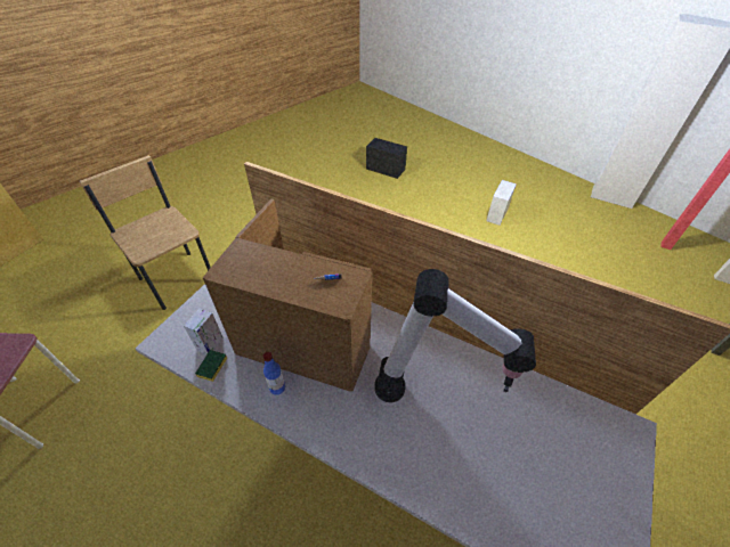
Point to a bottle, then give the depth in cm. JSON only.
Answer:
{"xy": [273, 375], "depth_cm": 142.8}

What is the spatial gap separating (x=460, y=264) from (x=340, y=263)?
1.740 feet

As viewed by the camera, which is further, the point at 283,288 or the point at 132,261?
the point at 132,261

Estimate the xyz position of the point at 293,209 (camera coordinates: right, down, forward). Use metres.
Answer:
(-0.334, -0.302, 1.906)

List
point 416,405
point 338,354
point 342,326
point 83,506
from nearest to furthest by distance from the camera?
point 342,326 < point 338,354 < point 416,405 < point 83,506

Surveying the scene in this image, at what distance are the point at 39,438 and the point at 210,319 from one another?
149.6 cm

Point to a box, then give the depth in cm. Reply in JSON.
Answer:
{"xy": [203, 331], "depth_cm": 155.9}

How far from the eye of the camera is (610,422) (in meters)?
1.467

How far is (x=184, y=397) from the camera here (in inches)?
93.05

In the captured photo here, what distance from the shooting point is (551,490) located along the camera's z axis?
4.304ft

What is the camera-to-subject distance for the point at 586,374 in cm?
168.0

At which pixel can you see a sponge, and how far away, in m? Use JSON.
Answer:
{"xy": [211, 365], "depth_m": 1.582}

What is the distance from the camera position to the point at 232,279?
4.309ft

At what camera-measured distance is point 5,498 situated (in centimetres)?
199.6

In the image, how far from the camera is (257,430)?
7.332ft

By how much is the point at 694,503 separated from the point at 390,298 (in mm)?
1808

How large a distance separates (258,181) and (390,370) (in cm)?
108.9

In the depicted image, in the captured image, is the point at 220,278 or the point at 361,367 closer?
the point at 220,278

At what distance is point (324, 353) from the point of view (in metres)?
1.400

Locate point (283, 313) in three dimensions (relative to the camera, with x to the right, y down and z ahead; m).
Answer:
(-0.262, 0.130, 1.304)
